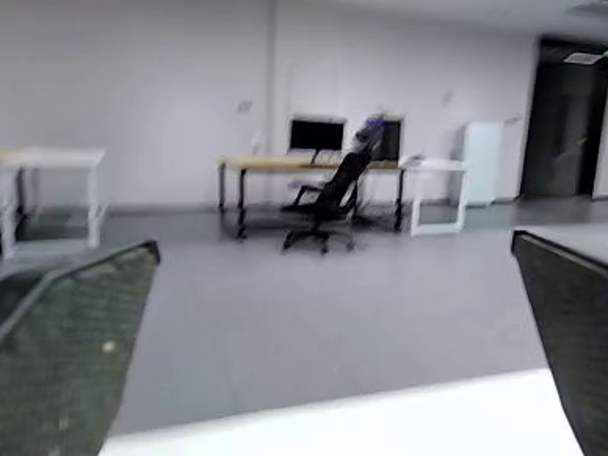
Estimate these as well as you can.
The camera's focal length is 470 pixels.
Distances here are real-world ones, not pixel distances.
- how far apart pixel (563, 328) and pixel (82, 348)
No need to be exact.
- ~0.07m
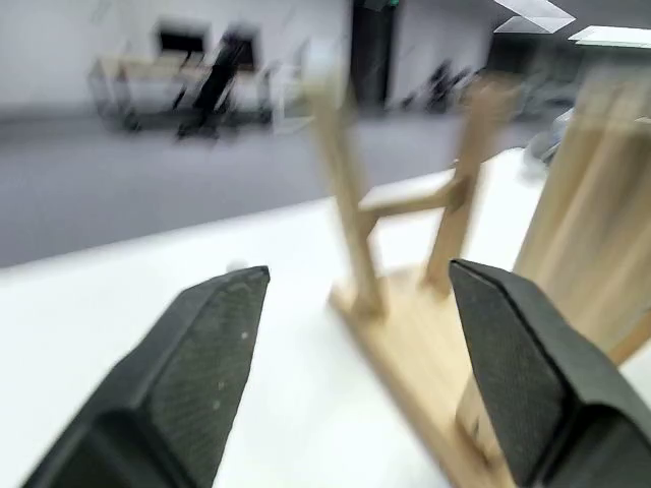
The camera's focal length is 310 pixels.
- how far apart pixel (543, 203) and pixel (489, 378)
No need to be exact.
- ~0.10m
